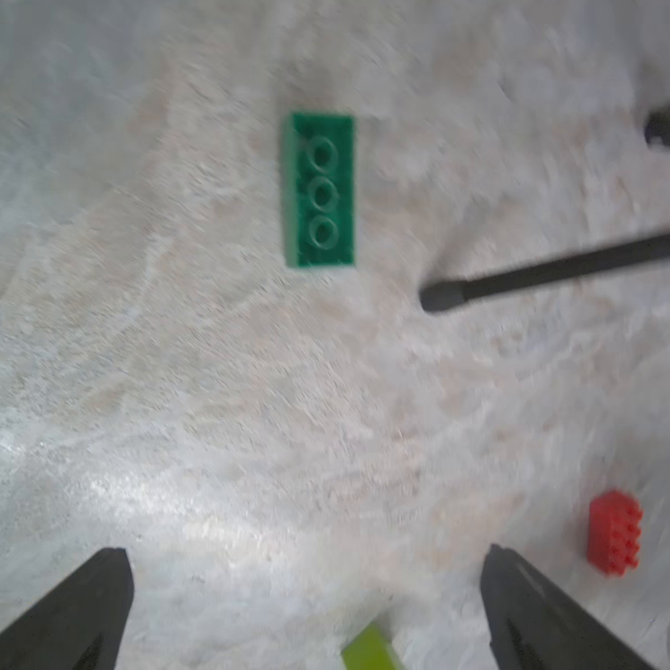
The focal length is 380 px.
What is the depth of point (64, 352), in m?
0.17
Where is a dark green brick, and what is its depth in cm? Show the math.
Location: (318, 135)
Opposite edges: (282, 190), (354, 190)
Span in the image = 354 - 282 = 72 px
Physical span ≈ 3.4 cm
Depth = focal length × physical span / span in the image = 380 × 3.4 / 72 = 17.9 cm
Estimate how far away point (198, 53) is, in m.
0.16
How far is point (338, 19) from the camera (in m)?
0.17
